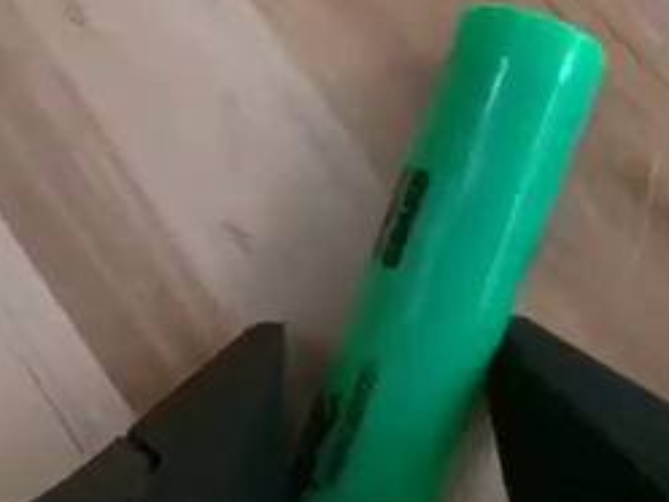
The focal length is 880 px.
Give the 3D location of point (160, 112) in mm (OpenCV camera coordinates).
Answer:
(-21, -17, 103)

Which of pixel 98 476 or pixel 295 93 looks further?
pixel 295 93

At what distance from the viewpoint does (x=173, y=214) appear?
103mm

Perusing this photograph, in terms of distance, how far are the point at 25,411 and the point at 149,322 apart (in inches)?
0.72

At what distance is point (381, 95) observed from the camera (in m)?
0.102

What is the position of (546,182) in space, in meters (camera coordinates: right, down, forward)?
(0.021, -0.007, 0.087)

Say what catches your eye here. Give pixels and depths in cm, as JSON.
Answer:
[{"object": "green marker", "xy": [441, 303], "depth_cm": 8.6}]

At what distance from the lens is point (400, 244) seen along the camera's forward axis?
0.088m

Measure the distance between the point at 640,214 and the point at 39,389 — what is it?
7.3cm

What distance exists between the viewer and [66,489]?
6.7 centimetres

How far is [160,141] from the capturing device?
0.103 meters

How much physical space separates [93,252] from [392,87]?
4.0 centimetres

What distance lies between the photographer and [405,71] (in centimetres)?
10.2

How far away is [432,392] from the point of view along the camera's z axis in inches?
3.41

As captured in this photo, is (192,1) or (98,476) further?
(192,1)

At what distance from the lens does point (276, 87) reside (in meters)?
0.102
